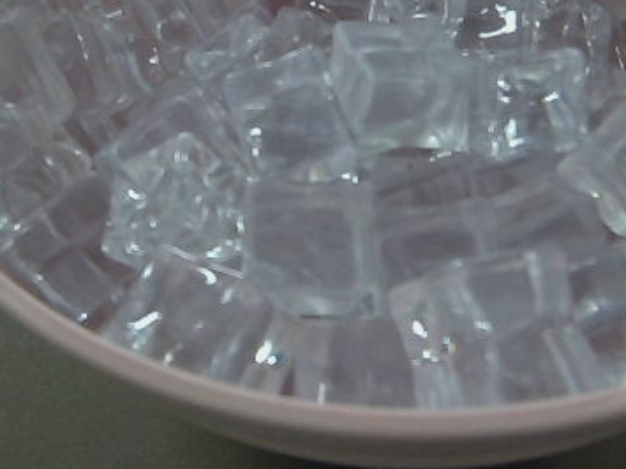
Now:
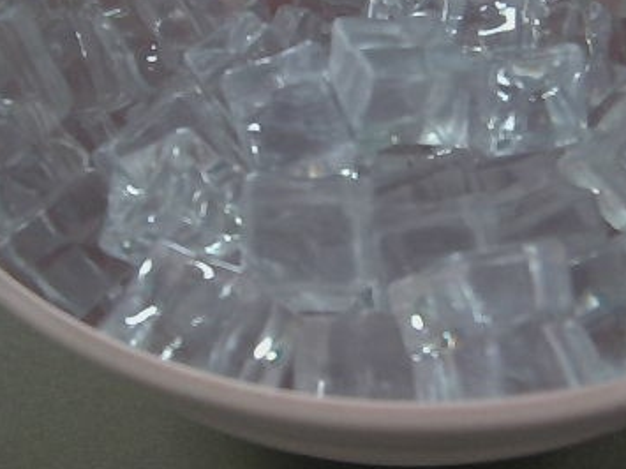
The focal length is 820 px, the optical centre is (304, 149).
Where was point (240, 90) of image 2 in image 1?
[241, 94]
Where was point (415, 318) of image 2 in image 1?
[415, 323]
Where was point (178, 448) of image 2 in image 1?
[180, 449]
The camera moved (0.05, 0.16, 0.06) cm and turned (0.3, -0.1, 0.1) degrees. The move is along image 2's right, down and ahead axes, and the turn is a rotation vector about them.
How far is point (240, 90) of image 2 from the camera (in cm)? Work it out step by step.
Match in image 1: (241, 94)
Lens distortion: small
Corrected for the turn = (241, 94) rotated by (-0.3, 0.1, -0.1) degrees = (242, 98)
Disparity in y = 98 - 90 = 8 px, too small to triangulate
Depth ≈ 16.4 cm
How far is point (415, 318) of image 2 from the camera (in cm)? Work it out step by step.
Match in image 1: (415, 323)
Lens distortion: small
Corrected for the turn = (415, 323) rotated by (-0.3, 0.1, -0.1) degrees = (417, 327)
Disparity in y = 327 - 318 = 9 px, too small to triangulate
Depth ≈ 12.9 cm
